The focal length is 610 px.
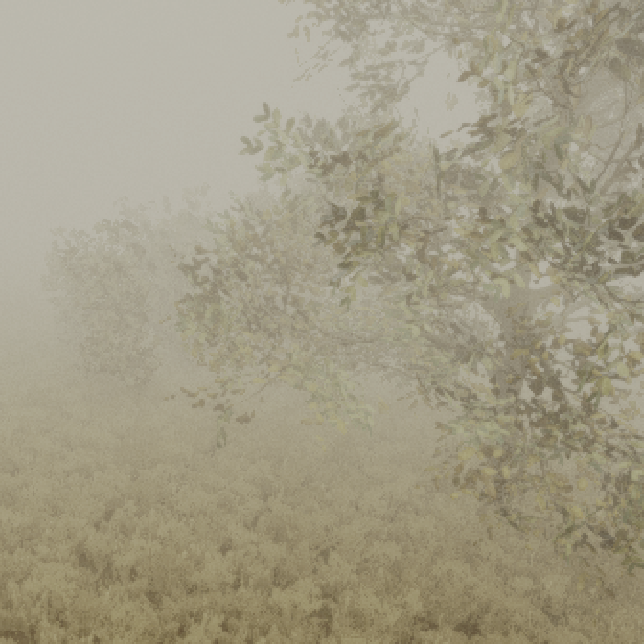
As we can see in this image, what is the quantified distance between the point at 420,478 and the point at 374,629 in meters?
5.68

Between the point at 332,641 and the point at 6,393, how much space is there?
10572 mm

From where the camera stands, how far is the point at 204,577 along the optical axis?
7651 mm

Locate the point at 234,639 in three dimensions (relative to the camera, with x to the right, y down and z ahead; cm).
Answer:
(-104, 373, 686)

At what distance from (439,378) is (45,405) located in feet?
30.2

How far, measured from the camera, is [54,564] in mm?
7023

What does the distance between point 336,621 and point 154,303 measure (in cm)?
1307

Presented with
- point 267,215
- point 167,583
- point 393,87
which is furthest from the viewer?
point 267,215

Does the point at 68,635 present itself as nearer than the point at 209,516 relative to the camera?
Yes

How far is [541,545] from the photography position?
10.7m

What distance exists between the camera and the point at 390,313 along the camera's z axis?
855 cm

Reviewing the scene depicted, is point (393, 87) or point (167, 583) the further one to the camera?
point (393, 87)

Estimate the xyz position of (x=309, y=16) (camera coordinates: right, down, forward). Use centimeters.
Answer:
(-22, -351, 747)

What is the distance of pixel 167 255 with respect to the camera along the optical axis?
19213 millimetres

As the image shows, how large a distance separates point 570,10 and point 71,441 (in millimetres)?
10891

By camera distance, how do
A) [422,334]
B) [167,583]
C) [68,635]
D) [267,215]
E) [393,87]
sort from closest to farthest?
[68,635]
[167,583]
[393,87]
[267,215]
[422,334]

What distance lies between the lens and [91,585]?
7578mm

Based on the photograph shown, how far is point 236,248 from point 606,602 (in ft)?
24.1

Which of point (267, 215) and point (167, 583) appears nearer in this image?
point (167, 583)

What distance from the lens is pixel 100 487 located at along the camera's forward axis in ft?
31.9

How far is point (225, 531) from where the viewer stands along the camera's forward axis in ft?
30.5

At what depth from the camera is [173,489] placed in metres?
10.3

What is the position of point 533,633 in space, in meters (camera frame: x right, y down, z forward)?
(2.71, 4.13, 8.32)
